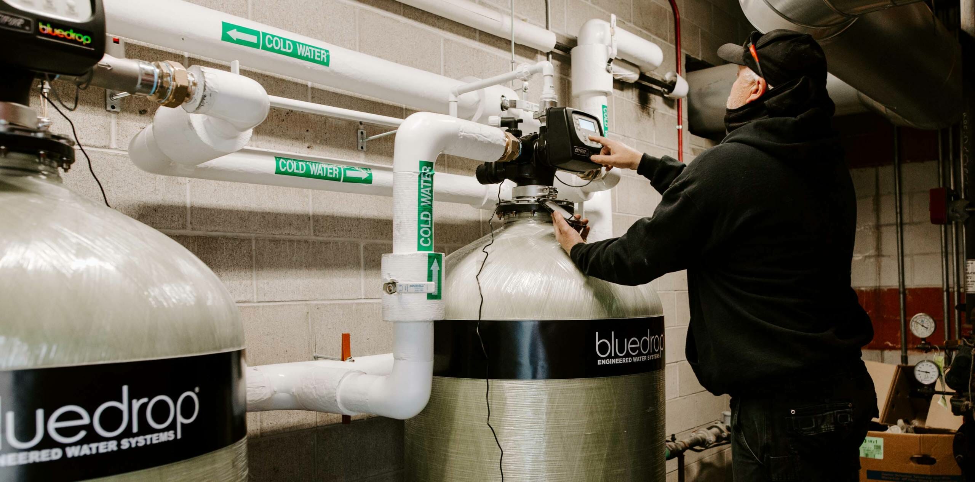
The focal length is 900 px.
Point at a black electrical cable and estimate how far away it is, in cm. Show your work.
Location: (79, 146)
Endpoints: (42, 92), (111, 206)
Apparent size = sqrt((111 - 42)**2 + (206 - 92)**2) = 133 px
Actual size ~ 27.1 cm
Depth = focal length * actual size / apparent size = 900 * 27.1 / 133 = 183.4 cm
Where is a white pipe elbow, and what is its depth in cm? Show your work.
Location: (202, 122)
Endpoints: (134, 162), (263, 88)
Apparent size = sqrt((263 - 134)**2 + (162 - 88)**2) = 149 px
Actual size ~ 31.3 cm
Depth = focal length * actual size / apparent size = 900 * 31.3 / 149 = 189.1 cm
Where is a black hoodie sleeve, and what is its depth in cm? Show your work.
Location: (650, 239)
Endpoints: (589, 275), (698, 207)
Apparent size = sqrt((698 - 589)**2 + (275 - 207)**2) = 128 px
Actual size ~ 29.4 cm
Depth = focal length * actual size / apparent size = 900 * 29.4 / 128 = 206.7 cm
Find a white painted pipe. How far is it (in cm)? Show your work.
Location: (329, 176)
Endpoints: (130, 153), (590, 196)
Apparent size = sqrt((590 - 130)**2 + (196 - 153)**2) = 462 px
Actual size ~ 114.7 cm
Depth = focal length * actual size / apparent size = 900 * 114.7 / 462 = 223.4 cm
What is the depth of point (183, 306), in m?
1.468
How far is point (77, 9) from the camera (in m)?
1.457
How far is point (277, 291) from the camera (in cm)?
236.0
